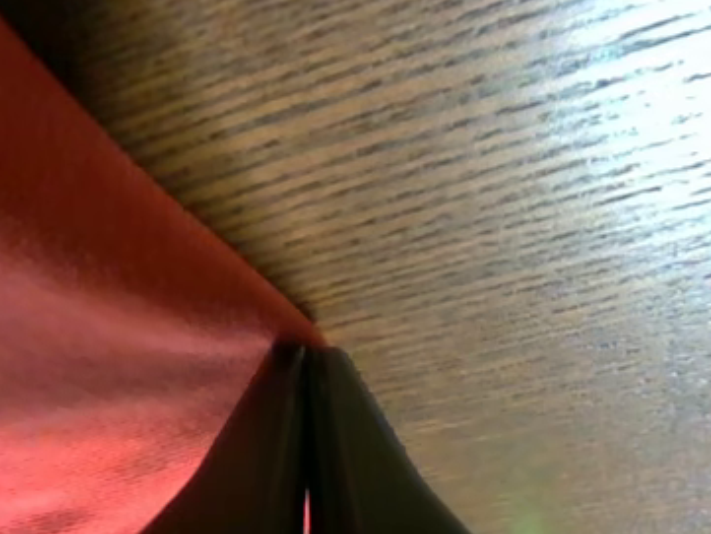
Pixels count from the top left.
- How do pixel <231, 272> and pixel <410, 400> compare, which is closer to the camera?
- Pixel <231, 272> is closest.
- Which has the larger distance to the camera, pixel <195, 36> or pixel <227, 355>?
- It's pixel <227, 355>.
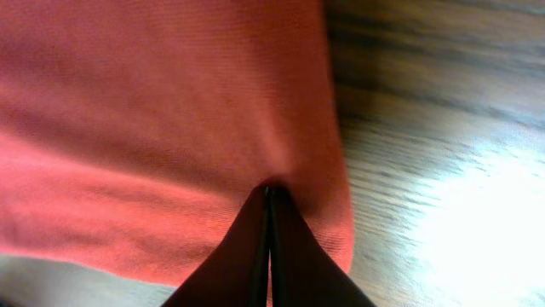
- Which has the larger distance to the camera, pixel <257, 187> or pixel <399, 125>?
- It's pixel <257, 187>.
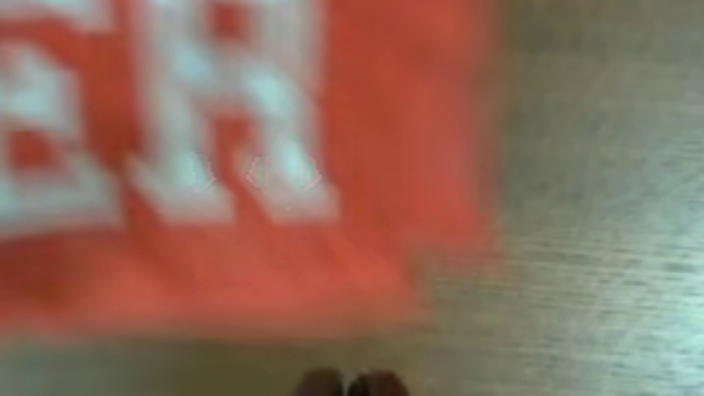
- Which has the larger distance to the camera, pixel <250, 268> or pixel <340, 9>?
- It's pixel <250, 268>.
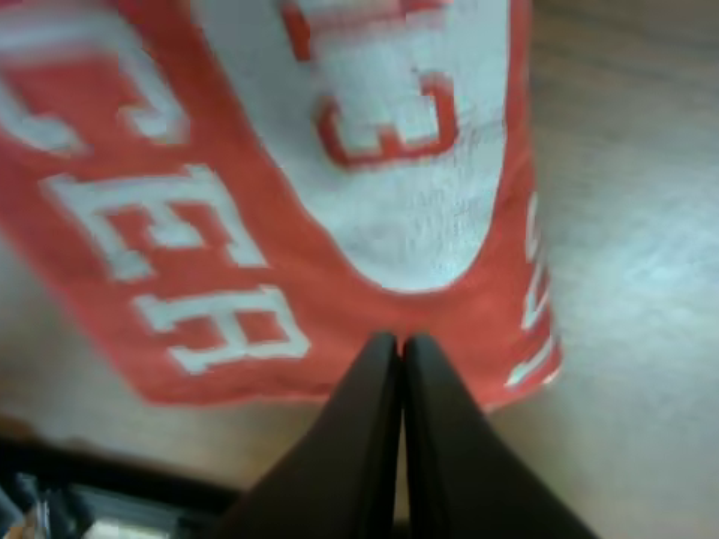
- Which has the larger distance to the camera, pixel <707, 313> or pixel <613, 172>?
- It's pixel <707, 313>.
